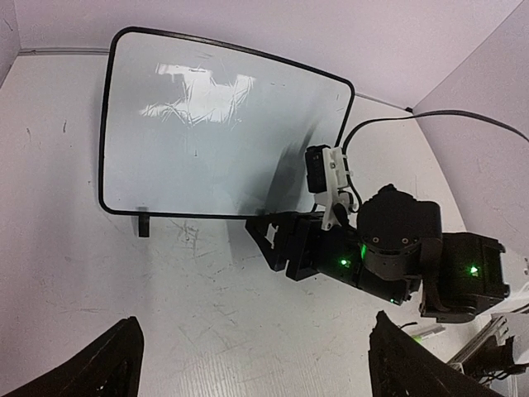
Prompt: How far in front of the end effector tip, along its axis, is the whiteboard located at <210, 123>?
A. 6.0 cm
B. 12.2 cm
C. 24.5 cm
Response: C. 24.5 cm

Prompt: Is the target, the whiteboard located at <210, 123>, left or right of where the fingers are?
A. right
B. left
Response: B. left

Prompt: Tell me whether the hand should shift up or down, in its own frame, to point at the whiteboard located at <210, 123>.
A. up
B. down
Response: A. up

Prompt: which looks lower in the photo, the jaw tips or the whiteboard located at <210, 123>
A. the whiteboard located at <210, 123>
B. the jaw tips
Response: B. the jaw tips

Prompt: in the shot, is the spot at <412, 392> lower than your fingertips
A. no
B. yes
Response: B. yes

